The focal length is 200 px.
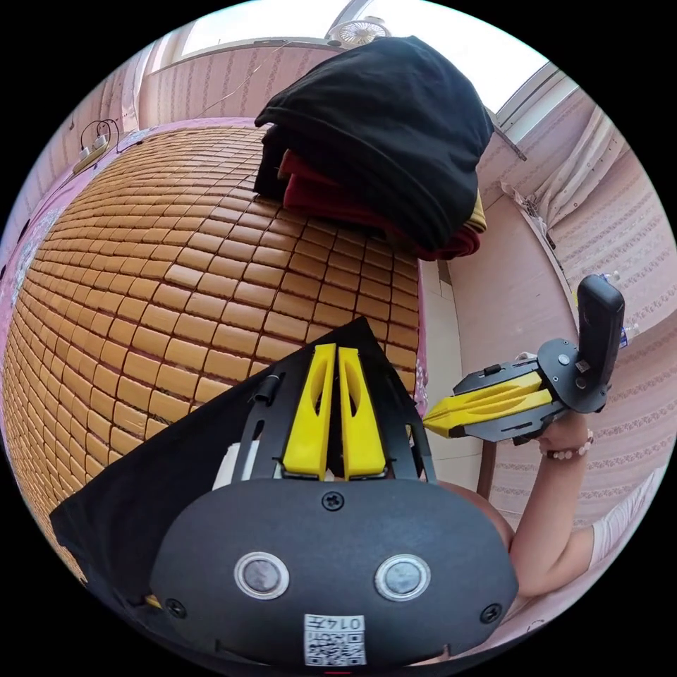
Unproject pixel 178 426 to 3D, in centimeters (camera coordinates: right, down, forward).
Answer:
(-17.0, 8.4, 15.5)

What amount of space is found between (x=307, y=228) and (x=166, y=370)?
0.884 feet

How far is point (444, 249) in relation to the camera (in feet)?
0.843

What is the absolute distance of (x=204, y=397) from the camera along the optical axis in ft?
0.558

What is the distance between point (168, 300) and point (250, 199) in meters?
0.210

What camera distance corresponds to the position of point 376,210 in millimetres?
200

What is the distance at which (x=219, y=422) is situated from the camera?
17.3cm

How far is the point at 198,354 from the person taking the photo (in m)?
0.179

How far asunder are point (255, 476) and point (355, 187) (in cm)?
25.6

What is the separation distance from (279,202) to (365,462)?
1.197 feet

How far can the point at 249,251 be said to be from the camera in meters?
0.231

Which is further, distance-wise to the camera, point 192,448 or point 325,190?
point 325,190

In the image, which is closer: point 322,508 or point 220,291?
point 322,508

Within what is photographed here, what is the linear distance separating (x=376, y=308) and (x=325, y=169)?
0.615ft

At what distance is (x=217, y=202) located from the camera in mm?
234

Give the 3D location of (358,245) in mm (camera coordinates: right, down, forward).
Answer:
(28, -161, 294)

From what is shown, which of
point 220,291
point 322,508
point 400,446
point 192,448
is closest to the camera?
point 322,508

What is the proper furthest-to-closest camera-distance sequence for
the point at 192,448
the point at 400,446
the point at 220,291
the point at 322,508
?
the point at 220,291, the point at 192,448, the point at 400,446, the point at 322,508

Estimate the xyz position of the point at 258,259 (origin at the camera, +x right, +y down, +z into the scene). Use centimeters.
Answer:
(-10.8, -11.3, 23.2)

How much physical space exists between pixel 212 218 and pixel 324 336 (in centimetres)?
25.1

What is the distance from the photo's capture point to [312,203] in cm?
22.3

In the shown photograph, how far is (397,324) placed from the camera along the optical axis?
27.6 centimetres

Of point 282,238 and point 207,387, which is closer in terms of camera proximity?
point 207,387
